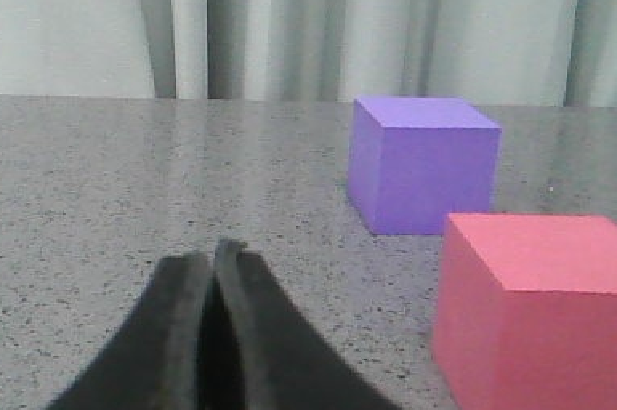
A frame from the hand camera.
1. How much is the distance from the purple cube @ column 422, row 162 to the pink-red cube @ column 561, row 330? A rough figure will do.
The distance from the purple cube @ column 422, row 162 to the pink-red cube @ column 561, row 330 is 0.17 metres.
